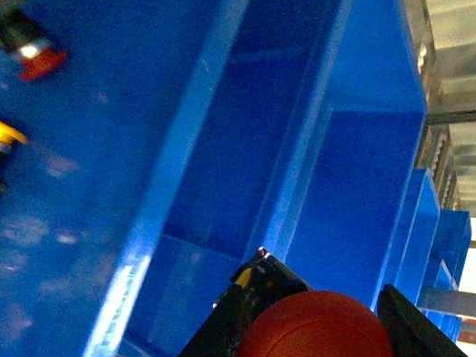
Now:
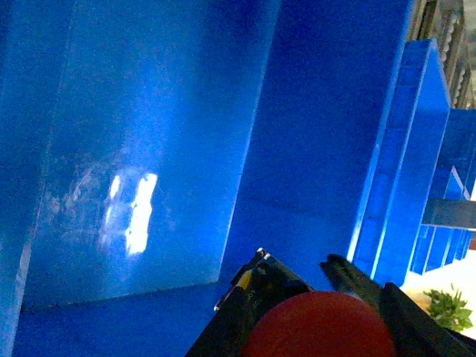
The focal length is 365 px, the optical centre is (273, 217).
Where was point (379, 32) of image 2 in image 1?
[394, 171]
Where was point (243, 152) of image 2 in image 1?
[292, 241]
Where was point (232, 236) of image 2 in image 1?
hidden
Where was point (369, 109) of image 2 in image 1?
[386, 220]
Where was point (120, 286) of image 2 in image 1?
hidden
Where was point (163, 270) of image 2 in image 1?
hidden
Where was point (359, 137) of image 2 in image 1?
[378, 239]
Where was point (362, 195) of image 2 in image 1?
[379, 279]
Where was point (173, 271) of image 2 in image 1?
hidden
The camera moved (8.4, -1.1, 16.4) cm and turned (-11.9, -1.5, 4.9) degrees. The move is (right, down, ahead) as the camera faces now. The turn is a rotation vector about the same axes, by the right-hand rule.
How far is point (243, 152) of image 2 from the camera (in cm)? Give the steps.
In image 1: (292, 241)
Lens distortion: small
Corrected for the turn = (292, 241) rotated by (11.9, 1.5, -4.9) degrees = (301, 163)
Parallax in x = 301 - 243 = 58 px
Pixels from centre = 301 - 273 = 28 px
Depth = (focal length × move right - pixels from centre × move ahead) / parallax = (365 × 8.4 - 28 × 16.4) / 58 = (3066 - 459.2) / 58 = 2606.8 / 58 = 44.9 cm
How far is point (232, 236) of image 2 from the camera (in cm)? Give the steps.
In image 1: hidden, so can't triangulate
Estimated depth ≈ 46.8 cm
